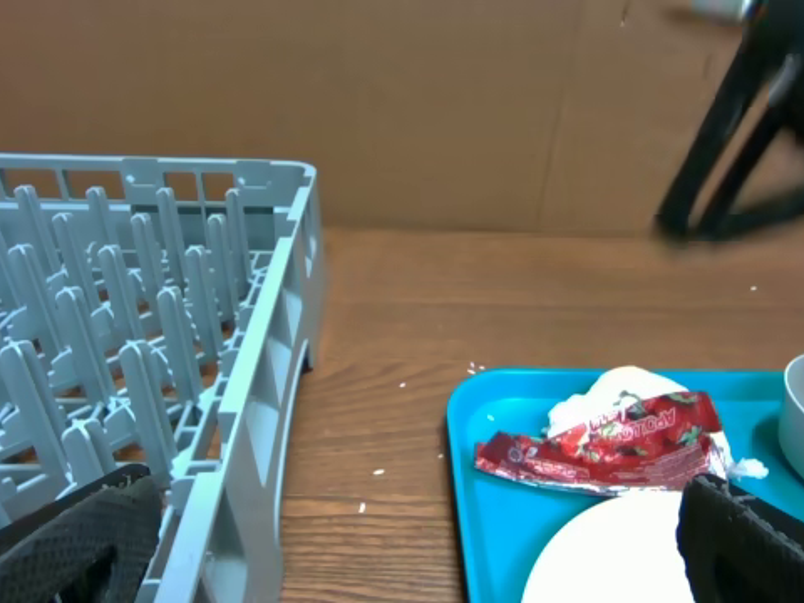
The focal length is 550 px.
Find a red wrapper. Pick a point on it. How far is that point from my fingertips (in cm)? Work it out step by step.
Where the fingertips would meet: pixel (416, 495), depth ≈ 9.5 cm
Red wrapper: pixel (645, 446), depth ≈ 30.0 cm
Ahead = object depth - fingertip depth = 30.0 - 9.5 = 20.5 cm
Right of the fingertips ≈ 12.4 cm
Down from the fingertips ≈ 4.6 cm
Straight-line distance = √(ahead² + right² + down²) = √(20.5² + 12.4² + 4.6²) = 24.4 cm
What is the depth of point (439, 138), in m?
0.573
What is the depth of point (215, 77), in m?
0.540
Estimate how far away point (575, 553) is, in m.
0.244
